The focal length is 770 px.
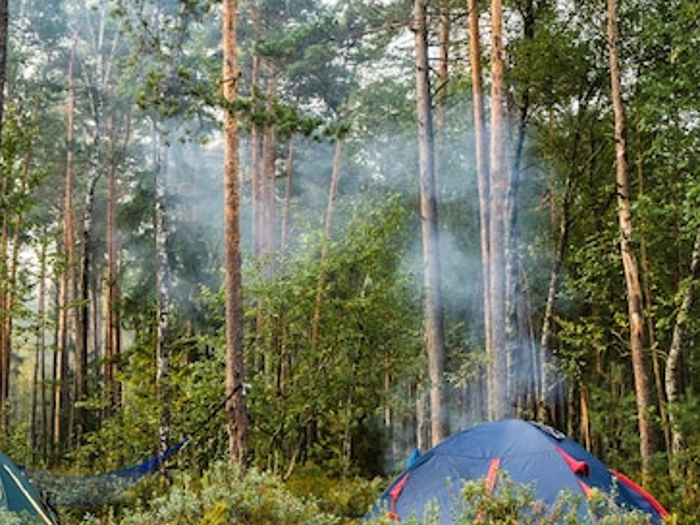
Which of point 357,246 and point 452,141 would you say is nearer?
point 357,246

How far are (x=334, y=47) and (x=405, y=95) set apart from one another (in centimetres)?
277

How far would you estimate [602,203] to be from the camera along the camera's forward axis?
17.0 metres

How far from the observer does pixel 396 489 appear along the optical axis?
745 centimetres

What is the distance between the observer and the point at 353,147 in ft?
83.2

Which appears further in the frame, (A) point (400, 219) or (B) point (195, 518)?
(A) point (400, 219)

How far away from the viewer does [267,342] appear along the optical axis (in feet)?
43.4

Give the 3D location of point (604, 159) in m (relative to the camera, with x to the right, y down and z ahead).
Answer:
(5.40, -2.18, 17.18)

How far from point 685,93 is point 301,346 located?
289 inches

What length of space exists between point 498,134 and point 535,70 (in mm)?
4138

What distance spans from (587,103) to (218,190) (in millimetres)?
15115

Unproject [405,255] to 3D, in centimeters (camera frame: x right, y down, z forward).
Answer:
(129, -15, 1837)

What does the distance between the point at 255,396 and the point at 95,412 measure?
11534 mm

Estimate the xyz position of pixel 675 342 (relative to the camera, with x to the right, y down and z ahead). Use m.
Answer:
(5.25, 1.32, 12.96)

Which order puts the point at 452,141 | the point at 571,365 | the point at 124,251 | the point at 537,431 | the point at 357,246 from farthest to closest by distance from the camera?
the point at 124,251, the point at 452,141, the point at 571,365, the point at 357,246, the point at 537,431

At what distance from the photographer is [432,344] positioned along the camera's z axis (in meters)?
12.8

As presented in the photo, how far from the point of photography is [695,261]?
12.7 metres

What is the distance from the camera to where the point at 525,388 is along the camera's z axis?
1599 cm

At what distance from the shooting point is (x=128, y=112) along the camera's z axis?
23087 mm

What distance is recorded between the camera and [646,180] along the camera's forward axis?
49.5 feet

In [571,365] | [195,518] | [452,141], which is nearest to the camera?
[195,518]

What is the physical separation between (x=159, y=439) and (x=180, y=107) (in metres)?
6.08

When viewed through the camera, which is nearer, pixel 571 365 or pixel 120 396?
pixel 571 365
